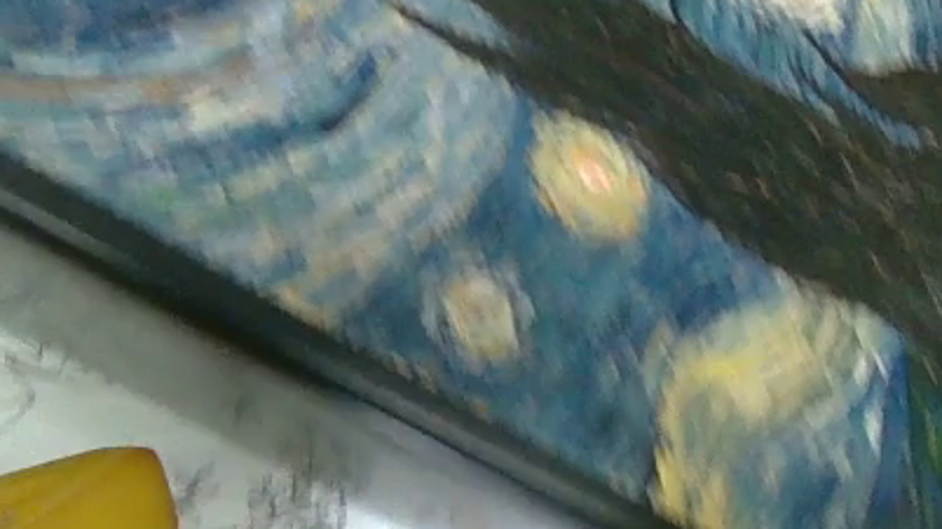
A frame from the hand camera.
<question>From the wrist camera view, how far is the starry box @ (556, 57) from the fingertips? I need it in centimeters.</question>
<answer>4.9 cm.</answer>
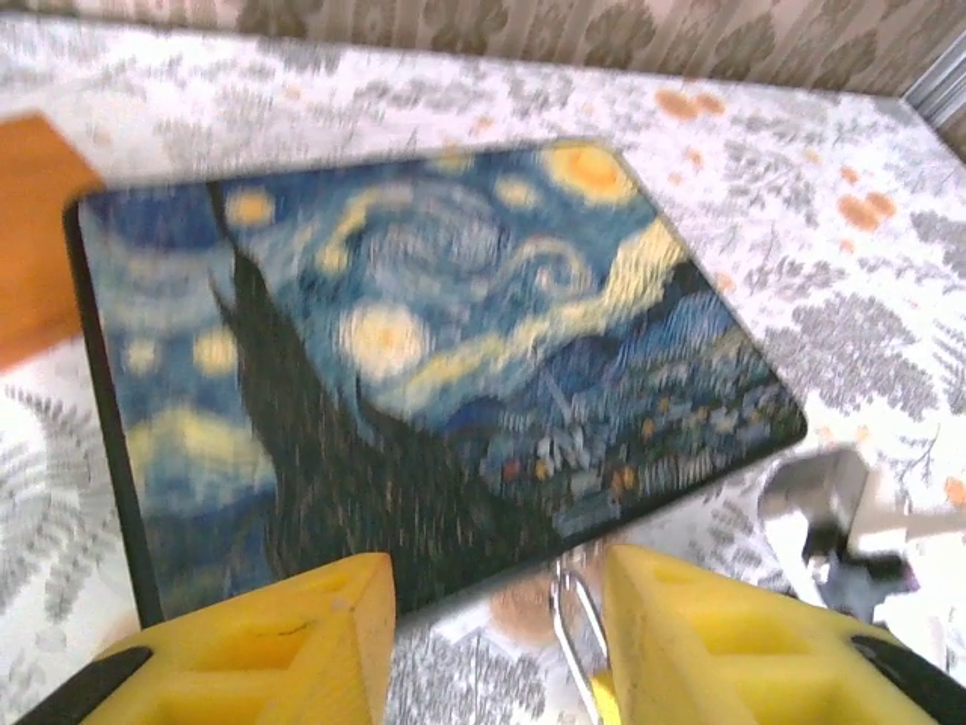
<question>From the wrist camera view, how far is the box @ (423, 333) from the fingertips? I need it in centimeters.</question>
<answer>12.9 cm.</answer>
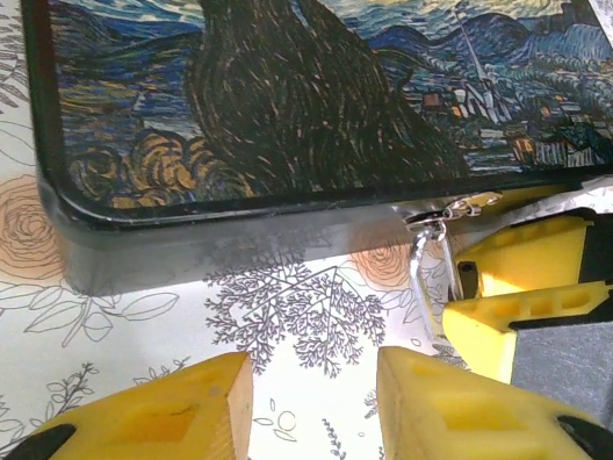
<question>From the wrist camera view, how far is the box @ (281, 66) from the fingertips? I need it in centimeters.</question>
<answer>7.9 cm.</answer>
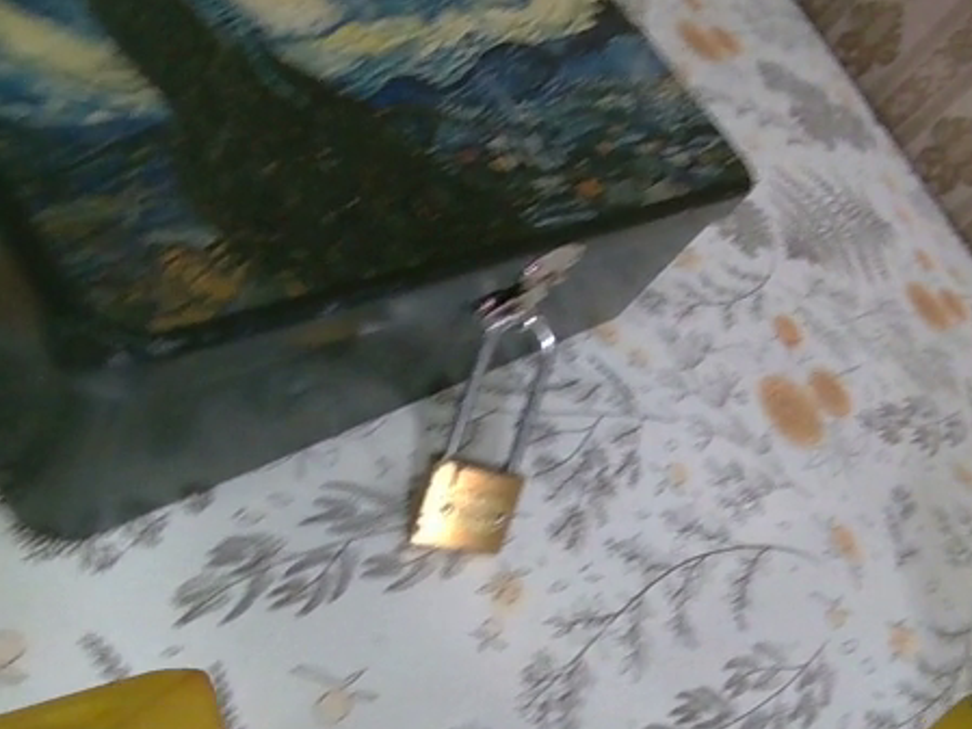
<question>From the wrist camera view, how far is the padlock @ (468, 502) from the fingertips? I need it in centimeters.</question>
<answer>15.7 cm.</answer>
